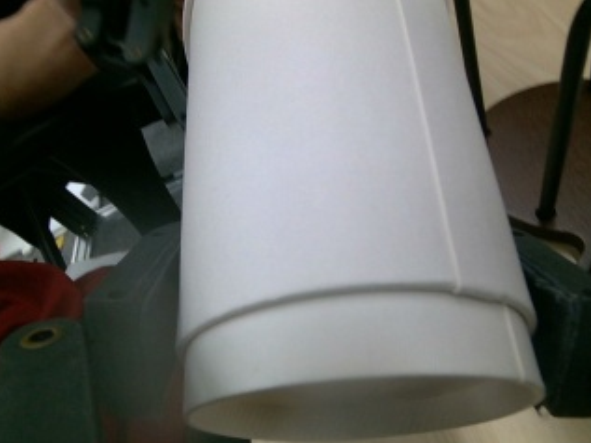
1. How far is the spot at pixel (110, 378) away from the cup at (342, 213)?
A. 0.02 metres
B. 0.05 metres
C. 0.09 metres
B
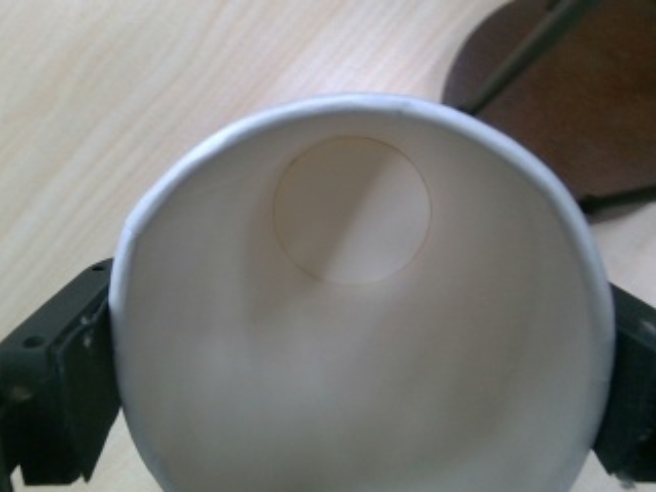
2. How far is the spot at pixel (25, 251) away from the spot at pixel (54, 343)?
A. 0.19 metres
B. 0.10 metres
A
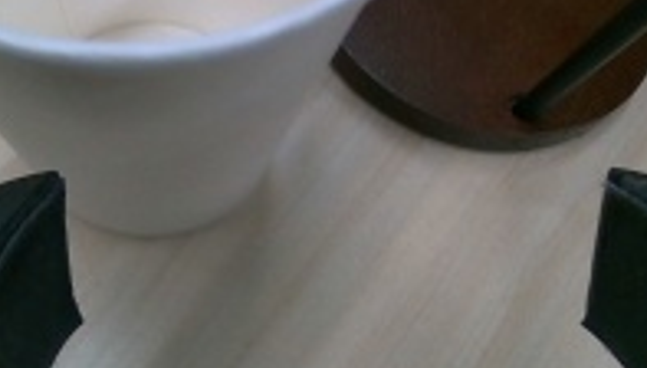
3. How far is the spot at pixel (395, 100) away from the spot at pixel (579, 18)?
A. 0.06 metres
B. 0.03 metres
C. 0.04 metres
A
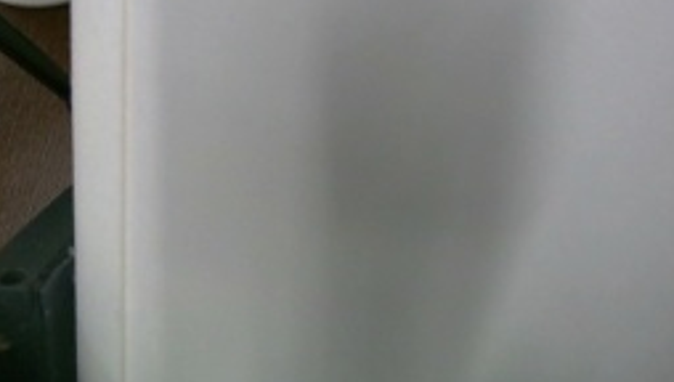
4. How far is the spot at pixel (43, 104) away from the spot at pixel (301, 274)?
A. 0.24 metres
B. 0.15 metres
B
